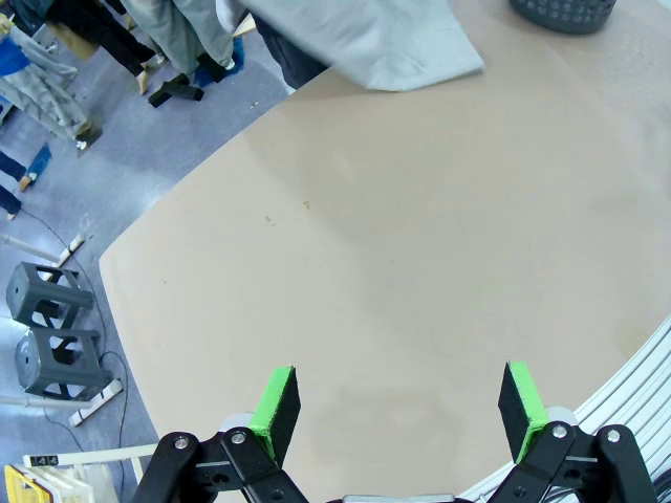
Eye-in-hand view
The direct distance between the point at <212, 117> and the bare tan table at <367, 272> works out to 1.717m.
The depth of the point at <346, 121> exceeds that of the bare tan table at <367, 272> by 0.069m.
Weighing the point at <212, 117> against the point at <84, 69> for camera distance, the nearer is the point at <212, 117>.
